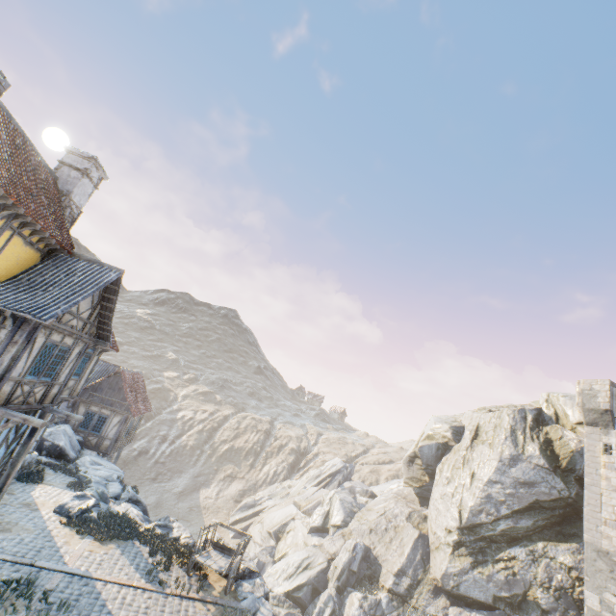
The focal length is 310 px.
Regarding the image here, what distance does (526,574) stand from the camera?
19.7 metres

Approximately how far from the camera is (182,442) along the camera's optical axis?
165ft

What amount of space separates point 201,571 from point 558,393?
96.4 ft

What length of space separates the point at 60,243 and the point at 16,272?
67.9 inches

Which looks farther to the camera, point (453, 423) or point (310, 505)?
point (310, 505)

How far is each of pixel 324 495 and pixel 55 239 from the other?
122ft

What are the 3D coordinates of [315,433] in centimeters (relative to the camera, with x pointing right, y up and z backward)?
(165, -2862, -7019)

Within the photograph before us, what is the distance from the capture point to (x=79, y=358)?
13367 millimetres

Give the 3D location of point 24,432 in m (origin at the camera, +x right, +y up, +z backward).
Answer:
(-11.00, -4.84, -11.95)

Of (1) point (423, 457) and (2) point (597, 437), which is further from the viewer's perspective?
(1) point (423, 457)

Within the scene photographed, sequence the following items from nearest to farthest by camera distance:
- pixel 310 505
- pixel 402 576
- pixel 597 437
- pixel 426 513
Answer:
pixel 597 437
pixel 402 576
pixel 426 513
pixel 310 505

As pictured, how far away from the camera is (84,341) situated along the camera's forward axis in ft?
43.3

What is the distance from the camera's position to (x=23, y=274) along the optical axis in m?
11.1

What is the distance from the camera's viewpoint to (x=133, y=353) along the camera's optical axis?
247 ft

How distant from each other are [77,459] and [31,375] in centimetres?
1215

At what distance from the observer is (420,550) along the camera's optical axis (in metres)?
25.9

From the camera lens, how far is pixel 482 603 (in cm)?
2069

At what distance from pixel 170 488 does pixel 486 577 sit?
122 ft

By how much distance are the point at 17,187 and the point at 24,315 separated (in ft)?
13.1

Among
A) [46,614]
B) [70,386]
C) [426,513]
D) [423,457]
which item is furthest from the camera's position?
[423,457]

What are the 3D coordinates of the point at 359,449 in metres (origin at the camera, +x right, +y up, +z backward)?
(10.91, -30.08, -65.25)

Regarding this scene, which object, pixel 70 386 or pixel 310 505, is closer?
pixel 70 386

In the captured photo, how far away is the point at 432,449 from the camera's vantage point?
3158 cm
